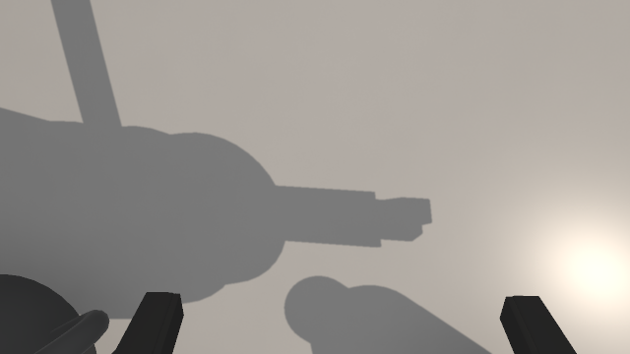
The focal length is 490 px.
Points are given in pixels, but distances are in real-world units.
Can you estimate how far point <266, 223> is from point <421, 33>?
Just about 4 inches.
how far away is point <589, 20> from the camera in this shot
Somewhere near 7 inches.
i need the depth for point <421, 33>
About 8 inches from the camera.
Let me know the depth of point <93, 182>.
Looks like 9 inches.
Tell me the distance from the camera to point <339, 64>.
Close to 8 inches.
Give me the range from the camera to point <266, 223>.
Close to 8 inches.
